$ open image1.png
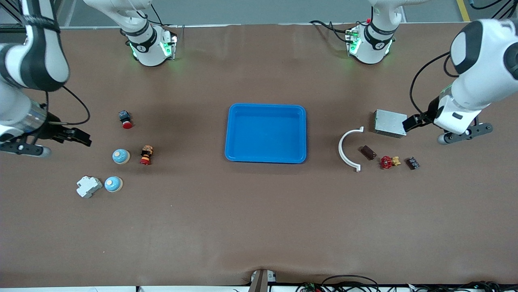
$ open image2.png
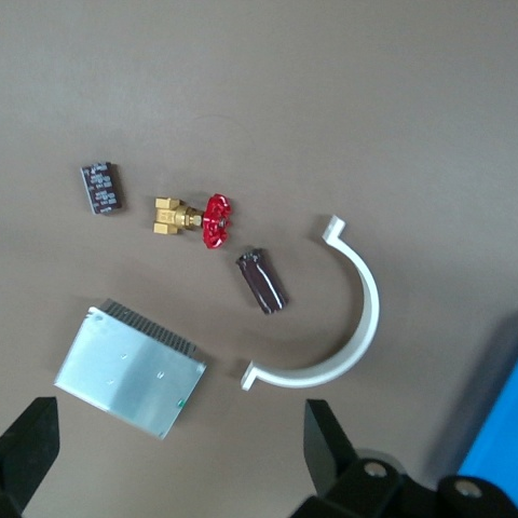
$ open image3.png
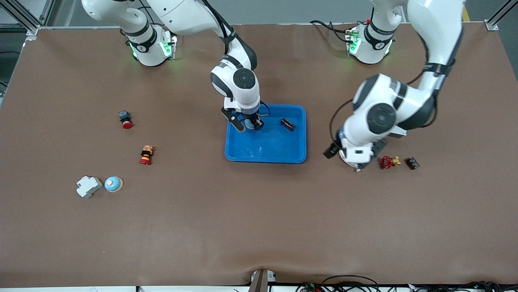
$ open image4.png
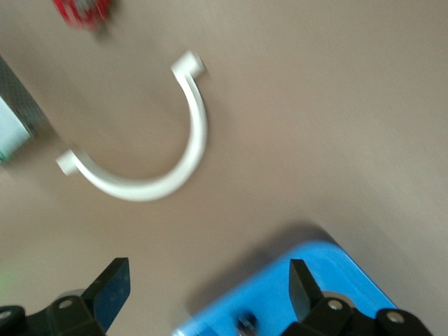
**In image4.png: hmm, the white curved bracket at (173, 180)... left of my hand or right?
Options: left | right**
left

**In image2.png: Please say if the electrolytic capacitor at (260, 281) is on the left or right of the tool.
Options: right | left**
right

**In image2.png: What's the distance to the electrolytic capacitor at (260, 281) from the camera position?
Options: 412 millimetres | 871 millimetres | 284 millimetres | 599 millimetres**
412 millimetres

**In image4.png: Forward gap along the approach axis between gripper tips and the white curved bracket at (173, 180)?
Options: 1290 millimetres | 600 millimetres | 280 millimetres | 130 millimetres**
130 millimetres

